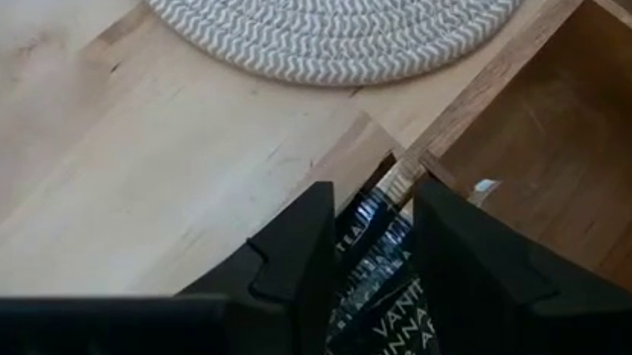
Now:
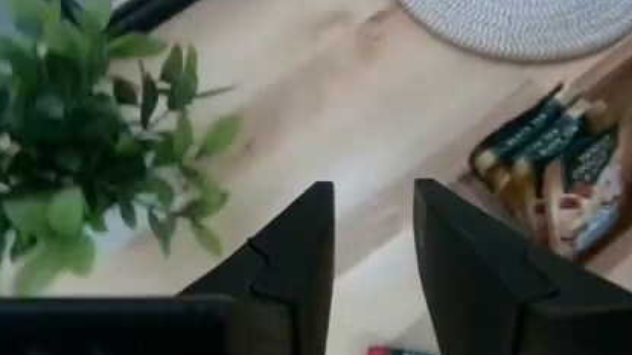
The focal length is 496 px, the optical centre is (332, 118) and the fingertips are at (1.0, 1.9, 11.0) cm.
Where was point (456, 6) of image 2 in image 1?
[235, 4]
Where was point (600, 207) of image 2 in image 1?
out of view
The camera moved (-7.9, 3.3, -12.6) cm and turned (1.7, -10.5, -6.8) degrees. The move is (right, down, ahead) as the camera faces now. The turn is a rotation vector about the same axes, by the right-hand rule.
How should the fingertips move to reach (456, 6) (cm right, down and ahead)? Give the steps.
Same point in image 1: (235, 4)
Lens distortion: small
With the camera's turn undone = (235, 4) rotated by (-1.7, 10.5, 6.8) degrees = (340, 16)
Disparity in x = 340 − 456 = -116 px
Pixels from centre = 340 − 332 = 8 px
Depth = (focal length × move right − pixels from centre × move ahead) ÷ disparity = (496 × (-7.9) − 8 × (-12.6)) ÷ (-116) = (-3918.4 − (-100.8)) ÷ (-116) = -3817.6 ÷ (-116) = 32.9 cm
Right of the camera = (x − centre x) × depth ÷ focal length = (456 − 332) × 32.9 ÷ 496 = 8.2 cm
Down from the camera = (y − centre y) × depth ÷ focal length = (6 − 118) × 32.9 ÷ 496 = -7.4 cm
Offset = (right, down, depth) − fingertips = (8.2, -7.4, 32.9) − (1.0, 1.9, 11.0) = (7.2, -9.3, 21.9) cm
Between the fingers? no
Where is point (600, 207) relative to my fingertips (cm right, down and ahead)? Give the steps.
Same point in image 1: out of view, so can't triangulate
Estimated depth ≈ 22.9 cm
Right of the camera ≈ 12.5 cm
Down from the camera ≈ 4.2 cm
Offset = (right, down, depth) − fingertips = (12.5, 4.2, 22.9) − (1.0, 1.9, 11.0) = (11.5, 2.3, 11.9) cm
Between the fingers? no
